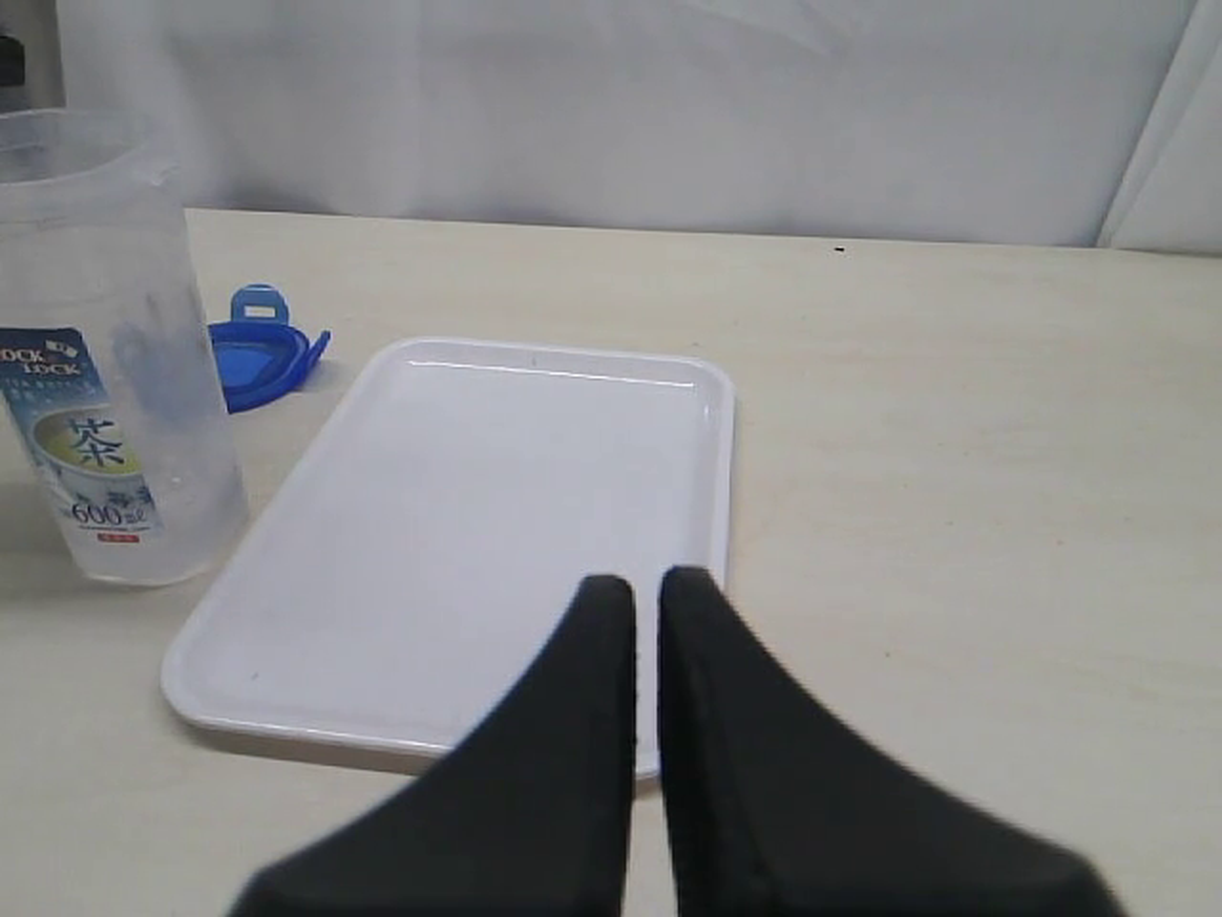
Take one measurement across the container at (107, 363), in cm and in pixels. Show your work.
Actual size ≈ 18.2 cm
Edge pixels: (48, 110), (157, 585)
Size in pixels = √((157 − 48)² + (585 − 110)²) = 487 px
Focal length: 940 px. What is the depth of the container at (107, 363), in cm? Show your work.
Distance = focal length × actual size / size in pixels = 940 × 18.2 / 487 = 35.1 cm
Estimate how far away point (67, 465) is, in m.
0.345
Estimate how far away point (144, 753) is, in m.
0.319
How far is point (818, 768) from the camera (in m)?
0.070
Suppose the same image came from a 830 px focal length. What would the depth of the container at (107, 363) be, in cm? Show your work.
Distance = focal length × actual size / size in pixels = 830 × 18.2 / 487 = 31.0 cm
